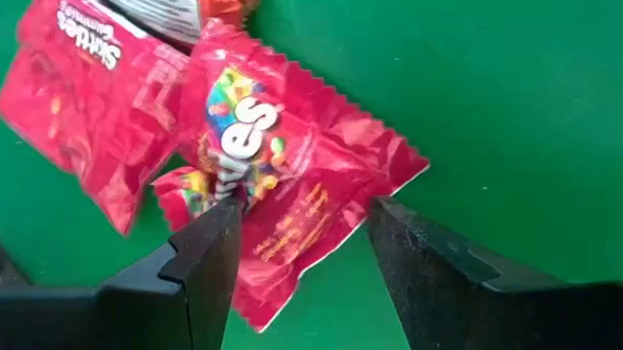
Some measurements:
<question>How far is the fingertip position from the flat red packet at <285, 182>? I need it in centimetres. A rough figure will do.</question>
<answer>2 centimetres.</answer>
